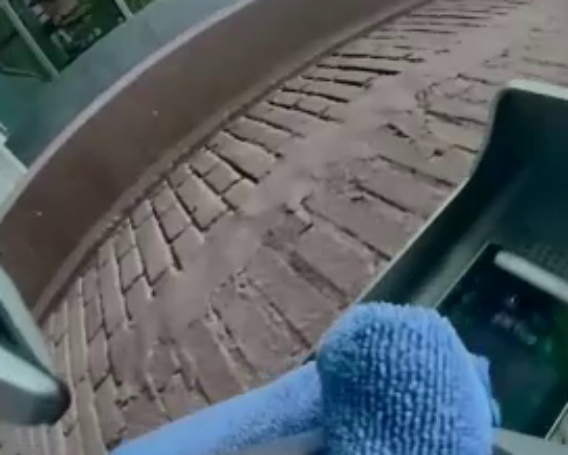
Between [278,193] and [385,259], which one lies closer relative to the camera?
[385,259]

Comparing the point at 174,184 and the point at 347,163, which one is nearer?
the point at 347,163

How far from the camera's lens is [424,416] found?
0.167 feet

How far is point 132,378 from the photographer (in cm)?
45.9

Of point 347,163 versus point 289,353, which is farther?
point 347,163

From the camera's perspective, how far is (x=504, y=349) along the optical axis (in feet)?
0.32

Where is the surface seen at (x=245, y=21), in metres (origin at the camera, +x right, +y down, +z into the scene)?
(-0.136, -0.548, 0.838)

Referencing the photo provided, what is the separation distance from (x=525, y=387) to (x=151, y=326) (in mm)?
522

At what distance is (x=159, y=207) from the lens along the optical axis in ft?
2.48

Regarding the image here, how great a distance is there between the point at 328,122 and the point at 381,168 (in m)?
0.21

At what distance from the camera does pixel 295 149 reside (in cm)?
60.5

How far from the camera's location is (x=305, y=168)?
544 mm

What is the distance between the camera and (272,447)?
79 mm

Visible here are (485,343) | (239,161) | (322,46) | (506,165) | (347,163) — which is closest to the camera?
(485,343)

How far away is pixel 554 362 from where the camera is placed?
0.08 m

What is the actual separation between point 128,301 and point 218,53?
637mm

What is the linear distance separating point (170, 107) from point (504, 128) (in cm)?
85.3

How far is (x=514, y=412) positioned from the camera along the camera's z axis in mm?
81

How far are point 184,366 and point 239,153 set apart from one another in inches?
17.74

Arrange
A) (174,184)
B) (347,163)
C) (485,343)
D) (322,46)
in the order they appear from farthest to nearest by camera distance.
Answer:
(322,46), (174,184), (347,163), (485,343)

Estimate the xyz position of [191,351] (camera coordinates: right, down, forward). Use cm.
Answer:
(-12.9, 15.8, 42.1)

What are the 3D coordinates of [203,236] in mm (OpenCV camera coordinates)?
(-137, 15, 571)

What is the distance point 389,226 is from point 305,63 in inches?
28.17
